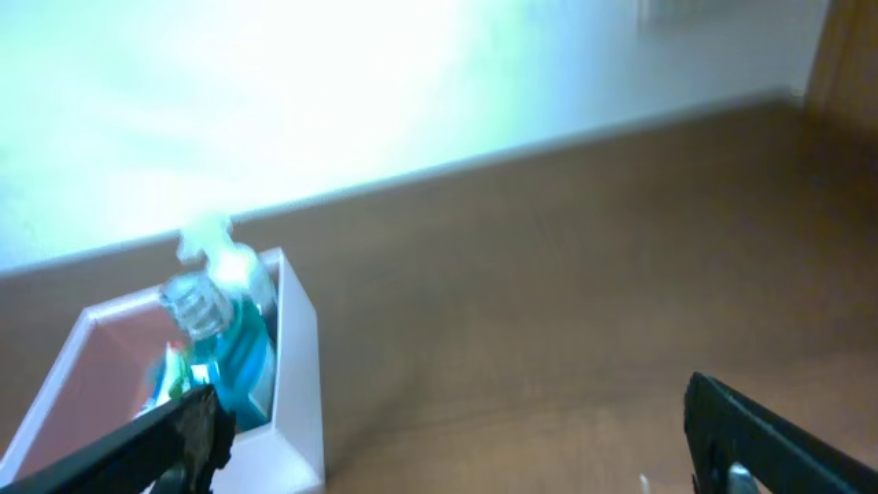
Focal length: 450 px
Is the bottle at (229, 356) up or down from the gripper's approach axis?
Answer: down
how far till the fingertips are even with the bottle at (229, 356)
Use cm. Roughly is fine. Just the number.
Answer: 16
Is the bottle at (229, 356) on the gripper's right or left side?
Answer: left
